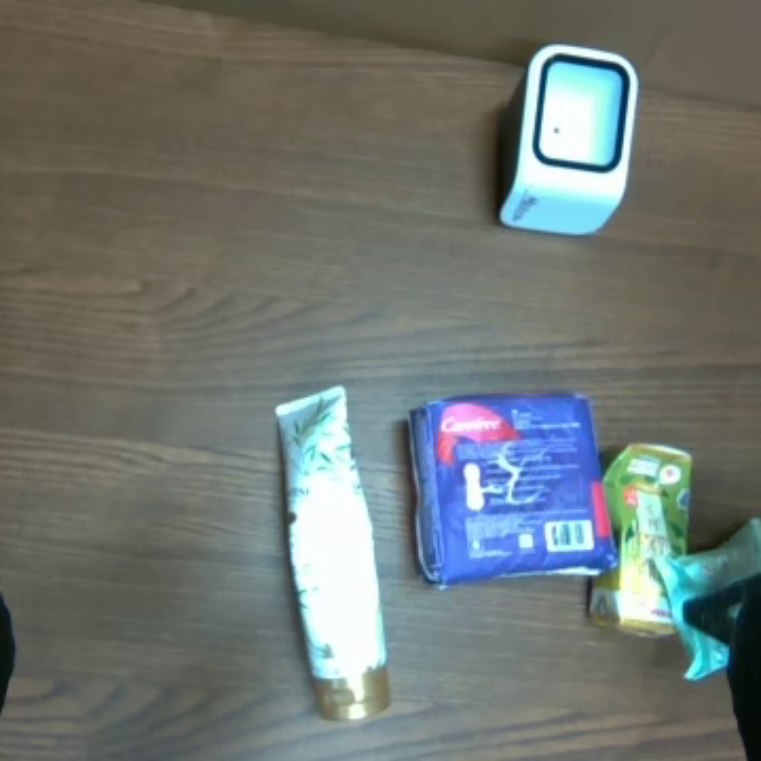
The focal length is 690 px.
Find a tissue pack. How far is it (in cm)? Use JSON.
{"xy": [510, 521], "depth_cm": 45.6}
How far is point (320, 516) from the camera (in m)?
0.45
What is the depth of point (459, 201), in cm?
57.7
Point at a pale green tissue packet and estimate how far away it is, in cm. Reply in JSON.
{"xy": [698, 573], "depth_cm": 48.4}
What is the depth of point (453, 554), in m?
0.45
